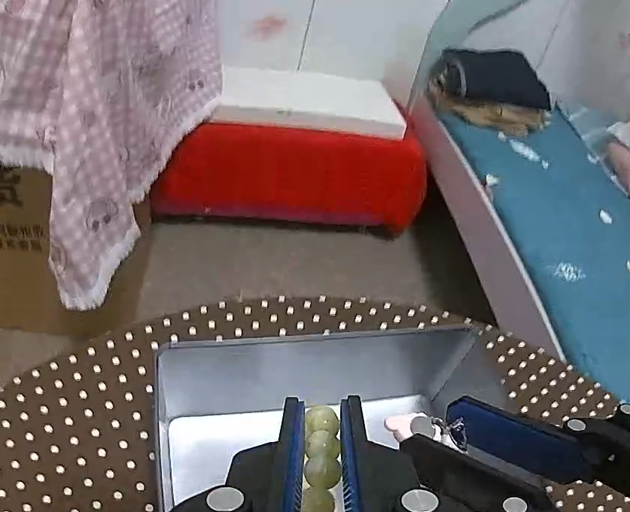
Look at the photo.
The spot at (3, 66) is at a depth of 0.53 metres.
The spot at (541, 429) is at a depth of 0.14 metres.
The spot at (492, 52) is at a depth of 1.29 metres.
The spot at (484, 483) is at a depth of 0.12 metres.
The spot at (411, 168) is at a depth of 1.28 metres.
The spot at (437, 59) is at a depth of 1.35 metres.
